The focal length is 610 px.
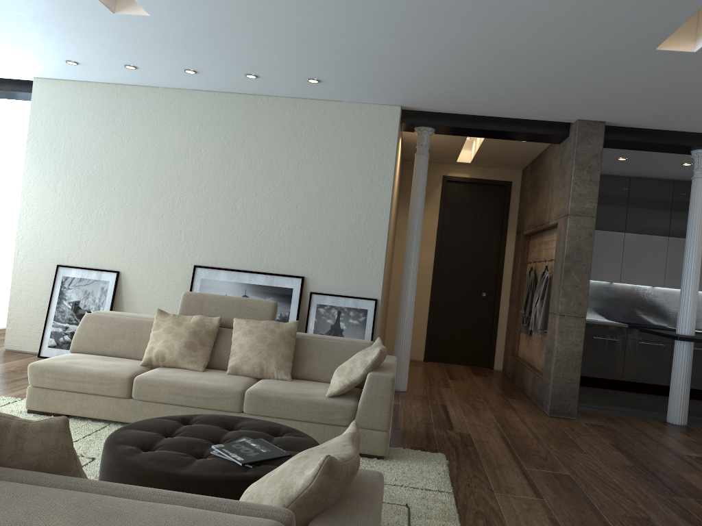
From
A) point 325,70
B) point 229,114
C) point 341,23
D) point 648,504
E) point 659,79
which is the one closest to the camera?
point 648,504

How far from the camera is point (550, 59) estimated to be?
459 centimetres

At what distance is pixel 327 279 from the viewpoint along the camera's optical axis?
631 centimetres

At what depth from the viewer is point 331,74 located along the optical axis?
5509 mm

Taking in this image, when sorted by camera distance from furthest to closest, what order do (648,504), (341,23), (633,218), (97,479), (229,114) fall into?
(633,218) → (229,114) → (341,23) → (648,504) → (97,479)

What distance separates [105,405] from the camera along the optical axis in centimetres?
420

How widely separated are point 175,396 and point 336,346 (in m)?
1.25

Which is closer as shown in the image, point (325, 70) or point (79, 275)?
point (325, 70)

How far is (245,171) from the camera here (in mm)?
6408

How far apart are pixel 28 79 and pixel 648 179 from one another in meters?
8.06

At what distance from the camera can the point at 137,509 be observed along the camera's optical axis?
1300 mm

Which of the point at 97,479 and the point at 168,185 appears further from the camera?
the point at 168,185

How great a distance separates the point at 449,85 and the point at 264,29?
69.7 inches

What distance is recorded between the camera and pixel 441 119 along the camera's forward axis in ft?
21.4

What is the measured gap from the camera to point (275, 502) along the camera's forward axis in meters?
1.62

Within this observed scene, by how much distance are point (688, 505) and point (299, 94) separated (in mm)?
4856

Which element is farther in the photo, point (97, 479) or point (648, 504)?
point (648, 504)

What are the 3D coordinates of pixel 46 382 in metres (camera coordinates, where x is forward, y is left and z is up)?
(4.24, 2.12, -0.83)

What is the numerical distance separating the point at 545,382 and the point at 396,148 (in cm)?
288

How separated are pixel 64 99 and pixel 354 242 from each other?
3527mm

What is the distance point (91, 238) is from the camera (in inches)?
258

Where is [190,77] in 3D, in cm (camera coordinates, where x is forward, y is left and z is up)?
(605, 159, 185)

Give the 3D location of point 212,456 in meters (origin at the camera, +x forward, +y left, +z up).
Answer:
(2.76, 0.63, -0.88)
